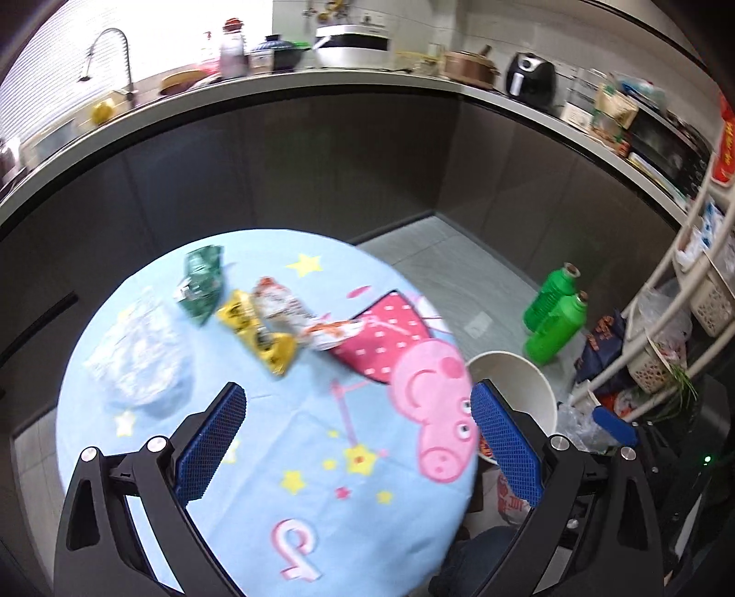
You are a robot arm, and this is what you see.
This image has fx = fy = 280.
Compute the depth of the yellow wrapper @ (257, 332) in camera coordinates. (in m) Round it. roughly 0.28 m
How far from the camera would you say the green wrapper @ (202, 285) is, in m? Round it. roughly 0.30 m
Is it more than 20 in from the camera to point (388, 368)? no
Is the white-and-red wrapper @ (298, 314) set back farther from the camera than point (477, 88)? no
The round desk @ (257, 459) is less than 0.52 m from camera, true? yes
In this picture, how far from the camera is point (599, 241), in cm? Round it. roughly 83 cm
